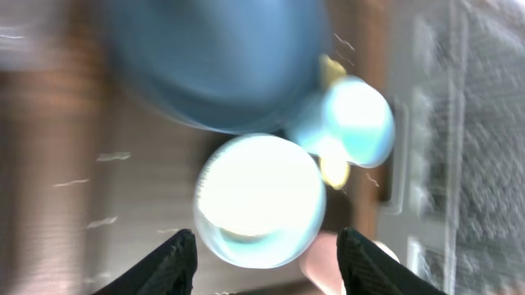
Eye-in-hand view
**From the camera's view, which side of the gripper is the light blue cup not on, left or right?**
left

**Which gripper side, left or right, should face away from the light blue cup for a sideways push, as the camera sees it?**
left

